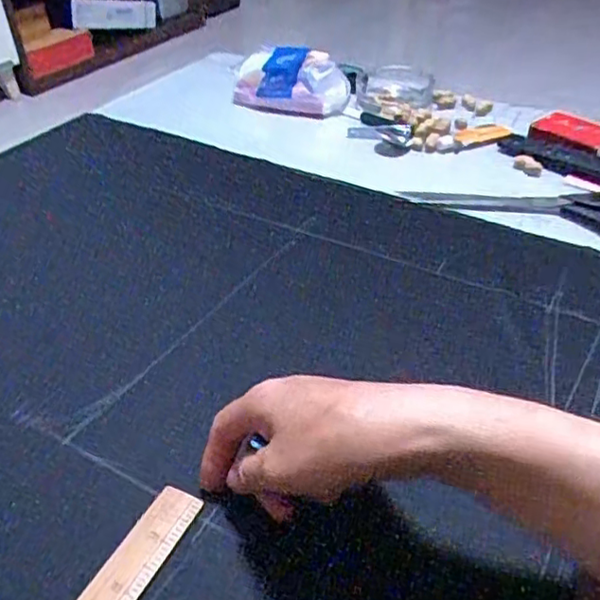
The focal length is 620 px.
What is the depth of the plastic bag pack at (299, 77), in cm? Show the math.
Endpoints: (236, 75), (350, 92)
True span ≈ 15.0 cm
Span in pixels = √((350 − 236)² + (92 − 75)²) = 115 px
Depth = focal length × true span / span in pixels = 620 × 15.0 / 115 = 80.9 cm
